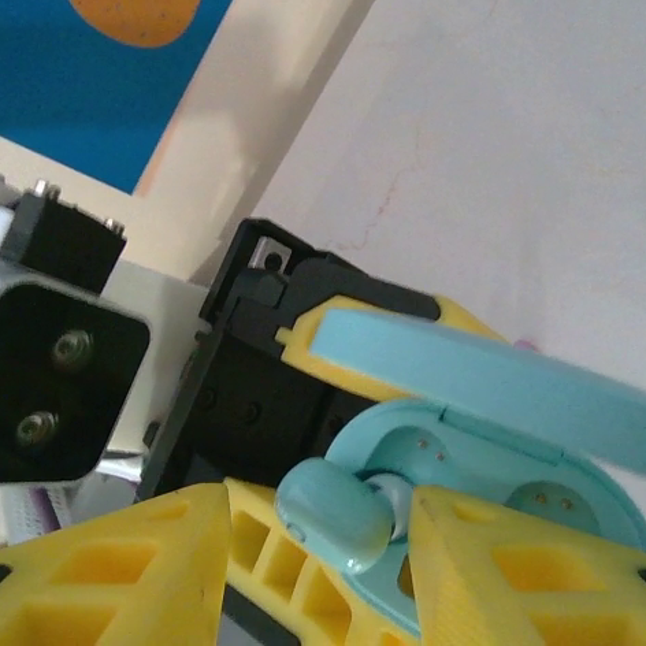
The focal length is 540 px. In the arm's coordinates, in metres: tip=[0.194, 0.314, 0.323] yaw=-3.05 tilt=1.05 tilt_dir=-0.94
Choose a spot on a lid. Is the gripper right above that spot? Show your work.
Lid: pixel (544, 398)
Spot straight below the gripper: (319, 510)
Offset right in the image: about 0.045 m
Offset up in the image: about 0.011 m
Image right, in the arm's axes = (cos(yaw), sin(yaw)) = (cos(-3.05), sin(-3.05)) = (-0.996, -0.091)
Image up, in the arm's axes = (-sin(yaw), cos(yaw)) = (0.091, -0.996)
Move = offset right * image right + offset up * image up = 0.045 * (-0.996, -0.091) + 0.011 * (0.091, -0.996) = (-0.044, -0.015) m
Target = tip + move = (0.194, 0.314) + (-0.044, -0.015) = (0.150, 0.299) m
Length of the move = sqrt((-0.044)^2 + (-0.015)^2) = 0.046 m
Lined up (within 0.02 m)? 0.046 >= 0.02, so no
